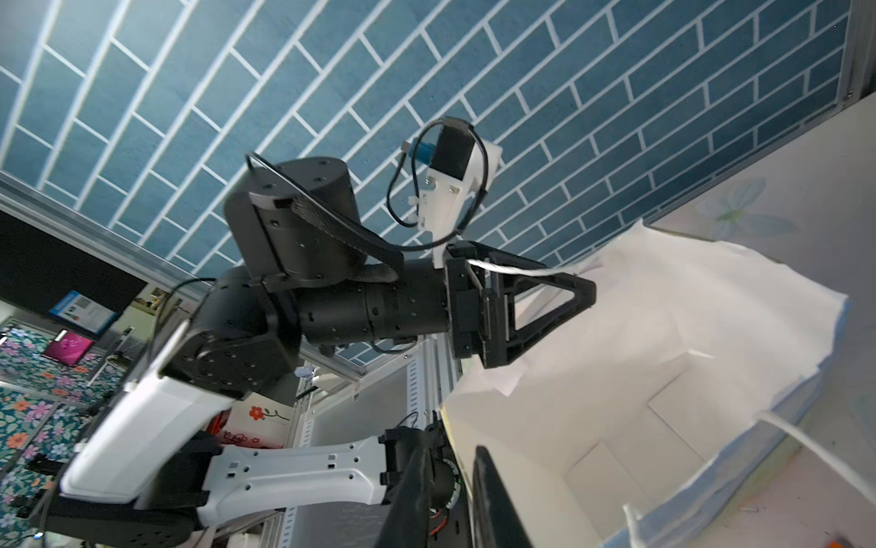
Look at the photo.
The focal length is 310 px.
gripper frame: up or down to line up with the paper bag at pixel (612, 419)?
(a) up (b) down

(b)

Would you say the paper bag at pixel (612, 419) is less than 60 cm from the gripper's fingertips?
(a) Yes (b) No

(a)

